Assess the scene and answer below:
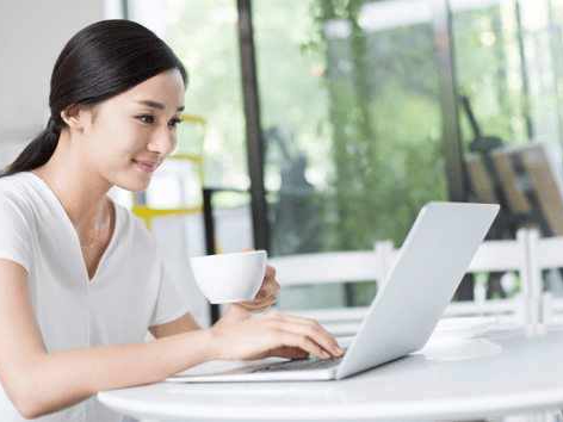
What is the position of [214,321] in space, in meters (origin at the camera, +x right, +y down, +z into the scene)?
(-0.25, 0.41, 2.42)

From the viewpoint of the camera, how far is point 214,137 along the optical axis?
12.1 feet

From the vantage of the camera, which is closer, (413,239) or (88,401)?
(413,239)

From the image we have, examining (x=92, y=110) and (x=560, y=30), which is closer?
(x=92, y=110)

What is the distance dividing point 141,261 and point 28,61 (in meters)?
1.51

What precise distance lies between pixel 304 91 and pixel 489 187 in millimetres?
1048

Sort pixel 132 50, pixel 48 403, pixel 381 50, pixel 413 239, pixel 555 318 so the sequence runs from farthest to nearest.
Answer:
pixel 381 50 > pixel 555 318 > pixel 132 50 > pixel 48 403 > pixel 413 239

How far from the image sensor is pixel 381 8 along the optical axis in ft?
10.5

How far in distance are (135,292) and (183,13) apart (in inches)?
114

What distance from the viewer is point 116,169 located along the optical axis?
3.61 ft

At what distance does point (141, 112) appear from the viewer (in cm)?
105

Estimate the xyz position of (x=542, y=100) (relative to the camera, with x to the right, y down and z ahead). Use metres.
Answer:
(1.35, -0.57, 3.34)

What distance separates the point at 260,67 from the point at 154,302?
2.27 meters

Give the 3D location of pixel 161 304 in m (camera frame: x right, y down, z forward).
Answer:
(-0.24, 0.19, 1.31)

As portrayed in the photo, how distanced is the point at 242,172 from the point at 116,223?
7.81ft

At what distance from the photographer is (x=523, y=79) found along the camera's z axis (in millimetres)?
3331

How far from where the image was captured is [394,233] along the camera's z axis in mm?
3170

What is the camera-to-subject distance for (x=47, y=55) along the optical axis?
255 centimetres

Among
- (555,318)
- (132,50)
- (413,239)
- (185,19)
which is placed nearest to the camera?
(413,239)

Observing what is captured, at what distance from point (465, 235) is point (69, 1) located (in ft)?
8.74

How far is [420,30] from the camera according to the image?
10.1 feet

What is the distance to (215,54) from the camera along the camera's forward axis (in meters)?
3.64

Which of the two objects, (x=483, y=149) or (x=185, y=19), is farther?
(x=185, y=19)
